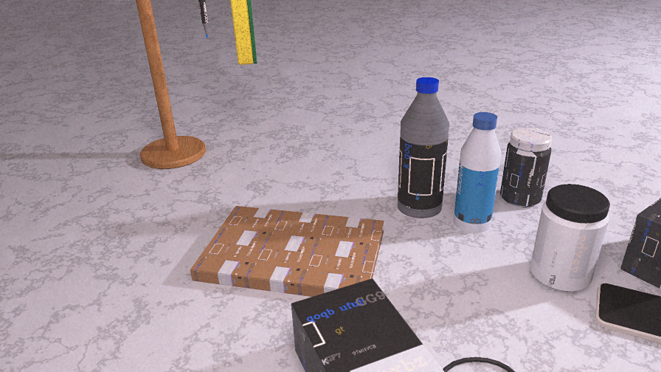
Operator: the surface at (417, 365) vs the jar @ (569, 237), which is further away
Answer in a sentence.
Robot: Of the surface at (417, 365) and the jar @ (569, 237), the more distant from the viewpoint is the jar @ (569, 237).
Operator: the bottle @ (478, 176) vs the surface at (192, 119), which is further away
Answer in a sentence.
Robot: Of the bottle @ (478, 176) and the surface at (192, 119), the more distant from the viewpoint is the surface at (192, 119).
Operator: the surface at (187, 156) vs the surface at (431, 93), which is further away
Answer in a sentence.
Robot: Of the surface at (187, 156) and the surface at (431, 93), the more distant from the viewpoint is the surface at (187, 156).
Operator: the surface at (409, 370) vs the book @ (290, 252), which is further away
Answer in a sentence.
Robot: Of the surface at (409, 370) and the book @ (290, 252), the more distant from the viewpoint is the book @ (290, 252).
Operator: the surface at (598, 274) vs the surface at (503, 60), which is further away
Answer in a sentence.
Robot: Of the surface at (598, 274) and the surface at (503, 60), the more distant from the viewpoint is the surface at (503, 60).
